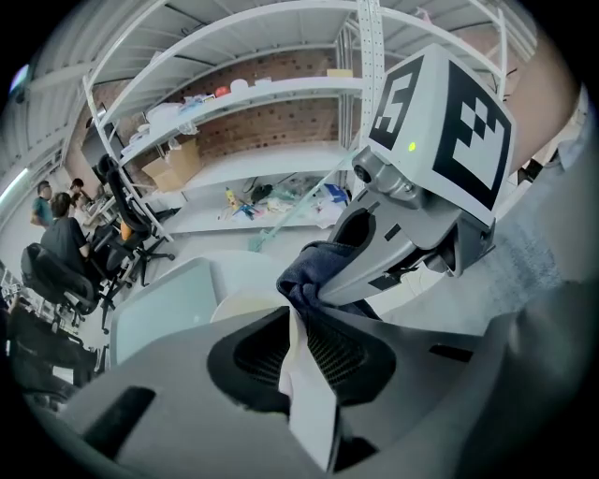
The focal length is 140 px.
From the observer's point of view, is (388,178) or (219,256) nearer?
(388,178)

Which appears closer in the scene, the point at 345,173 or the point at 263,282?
the point at 263,282

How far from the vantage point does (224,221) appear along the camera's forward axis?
1.131 m

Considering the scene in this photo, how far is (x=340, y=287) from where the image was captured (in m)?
0.102

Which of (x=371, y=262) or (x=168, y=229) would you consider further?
(x=168, y=229)

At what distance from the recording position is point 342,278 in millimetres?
103

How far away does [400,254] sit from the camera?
0.068m

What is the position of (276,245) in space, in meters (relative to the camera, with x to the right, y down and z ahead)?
(-0.174, 0.052, 1.104)

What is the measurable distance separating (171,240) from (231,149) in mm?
1214

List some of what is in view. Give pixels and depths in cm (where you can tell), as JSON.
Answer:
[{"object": "cloth", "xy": [313, 270], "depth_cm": 12.6}, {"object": "mug", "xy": [246, 304]}]

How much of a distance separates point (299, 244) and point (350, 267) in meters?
0.981

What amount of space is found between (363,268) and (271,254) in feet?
3.308

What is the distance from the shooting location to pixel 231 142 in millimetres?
1154

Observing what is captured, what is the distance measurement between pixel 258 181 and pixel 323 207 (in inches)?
30.12

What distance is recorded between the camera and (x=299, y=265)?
0.133 meters

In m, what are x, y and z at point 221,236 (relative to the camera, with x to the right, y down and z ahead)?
(-0.741, -0.026, 1.259)

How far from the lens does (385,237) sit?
0.081 meters

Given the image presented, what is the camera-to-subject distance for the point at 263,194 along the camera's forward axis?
4.129 ft
